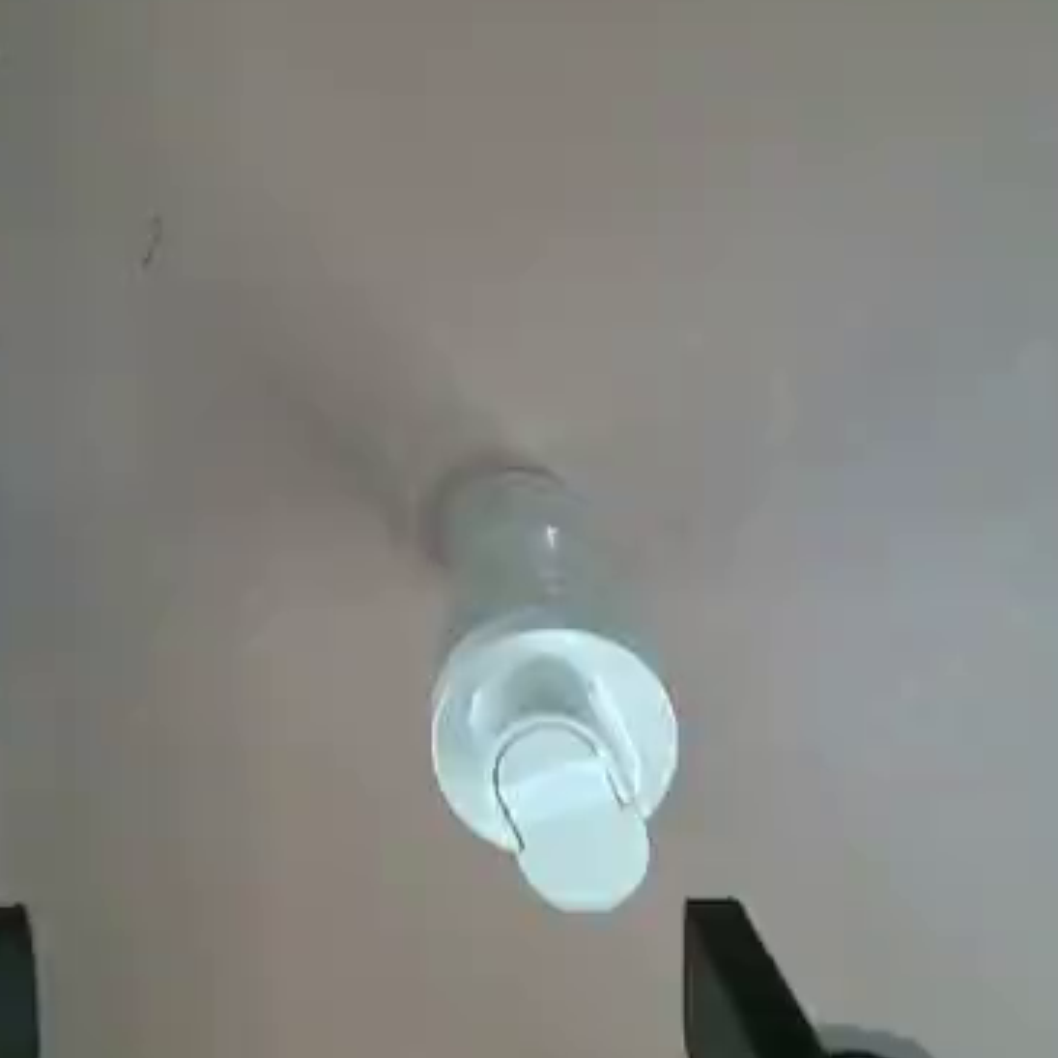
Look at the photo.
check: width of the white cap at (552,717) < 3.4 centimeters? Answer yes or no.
No.

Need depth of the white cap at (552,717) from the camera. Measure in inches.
9.7

